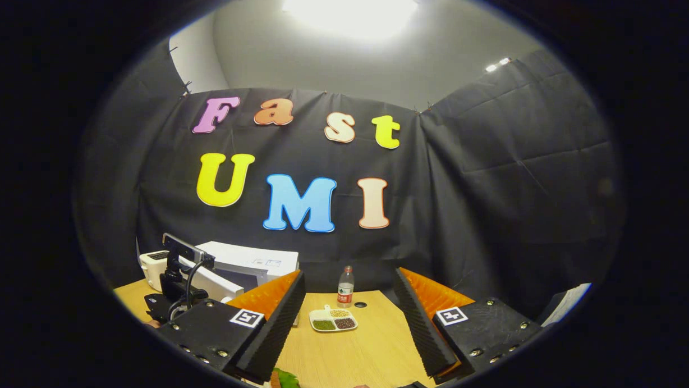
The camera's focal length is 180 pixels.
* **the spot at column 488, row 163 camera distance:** 648 mm.
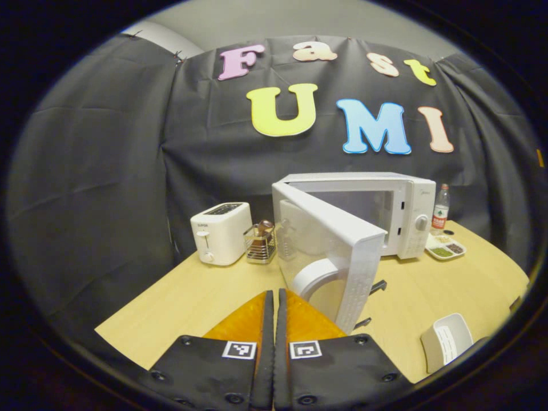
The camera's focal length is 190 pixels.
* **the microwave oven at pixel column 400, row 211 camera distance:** 418 mm.
